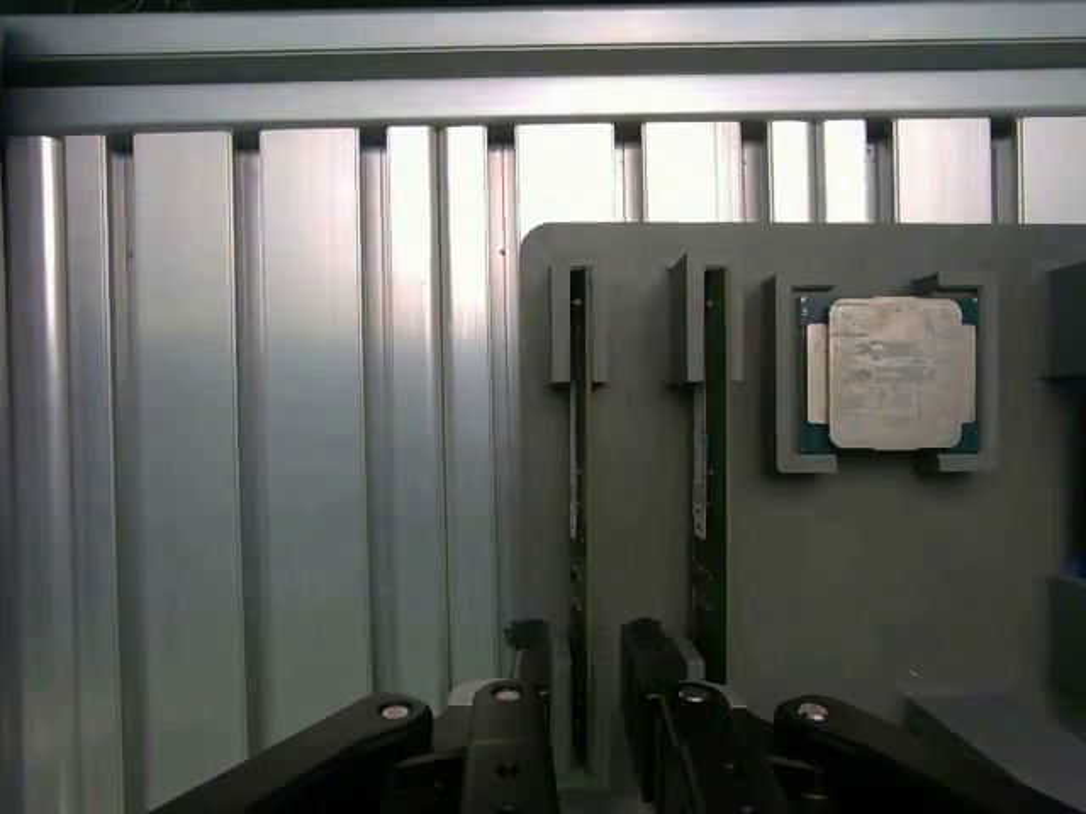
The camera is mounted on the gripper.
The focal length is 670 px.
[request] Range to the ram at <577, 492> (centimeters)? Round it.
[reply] 19
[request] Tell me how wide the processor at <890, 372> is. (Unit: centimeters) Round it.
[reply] 5
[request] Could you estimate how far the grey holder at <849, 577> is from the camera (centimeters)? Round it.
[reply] 20
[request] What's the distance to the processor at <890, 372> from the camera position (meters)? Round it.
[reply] 0.19
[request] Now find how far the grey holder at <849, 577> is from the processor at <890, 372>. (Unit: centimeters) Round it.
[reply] 6
